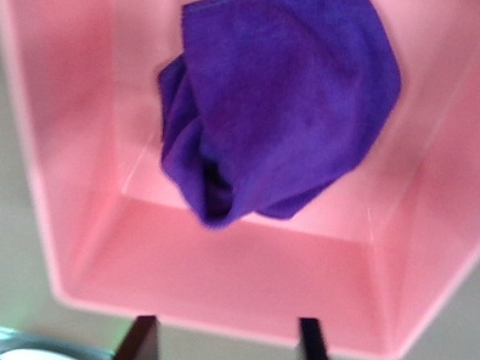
Relative to the gripper, the cloth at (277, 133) is on the right.
Distance from the claw tips to the pink bin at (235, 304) is estimated at 179 mm.
The remaining forward travel before the fingers are even with the cloth is 118 mm.
